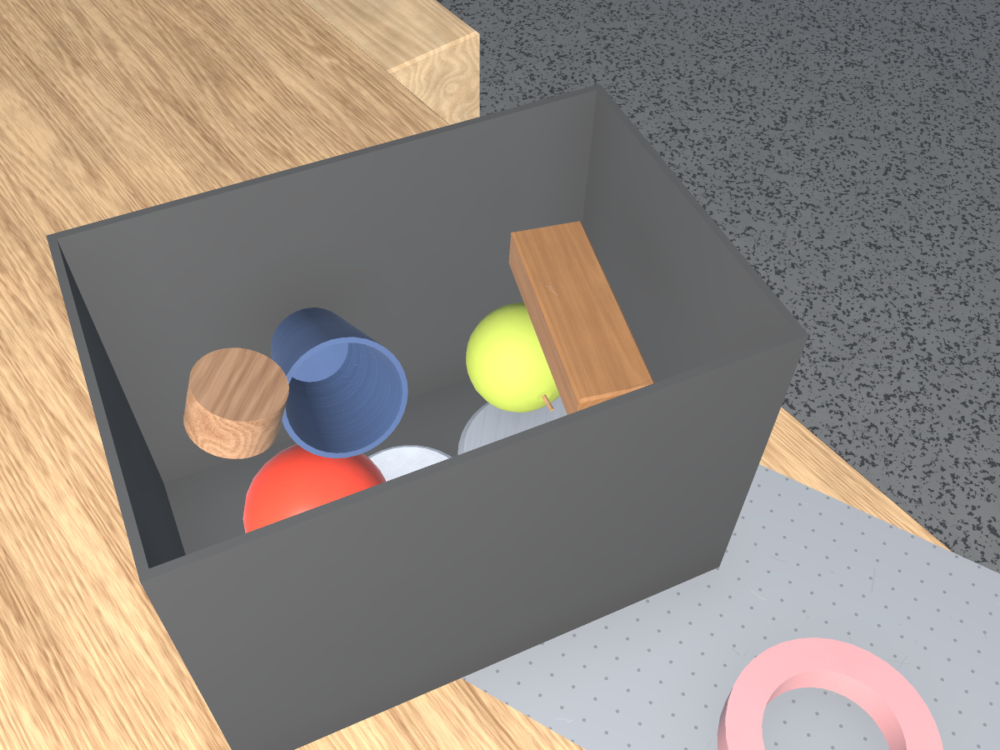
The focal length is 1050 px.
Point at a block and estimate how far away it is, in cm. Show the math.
Location: (576, 316)
Edges: (533, 327), (614, 295)
Size in pixels = √((614 - 533)² + (327 - 295)²) = 87 px
Real size ≈ 4.6 cm
Distance = focal length · real size / size in pixels = 1050 · 4.6 / 87 = 55.5 cm
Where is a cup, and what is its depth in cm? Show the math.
Location: (337, 384)
Edges: (329, 311), (353, 455)
Size in pixels = √((353 - 329)² + (455 - 311)²) = 146 px
Real size ≈ 8.2 cm
Distance = focal length · real size / size in pixels = 1050 · 8.2 / 146 = 59.0 cm
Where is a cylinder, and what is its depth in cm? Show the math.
Location: (235, 402)
Edges: (224, 458), (246, 349)
Size in pixels = √((246 - 224)² + (458 - 349)²) = 111 px
Real size ≈ 5.5 cm
Distance = focal length · real size / size in pixels = 1050 · 5.5 / 111 = 52.0 cm
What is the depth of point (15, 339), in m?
0.745
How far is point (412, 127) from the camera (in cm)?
90.0
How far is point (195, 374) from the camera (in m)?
0.499
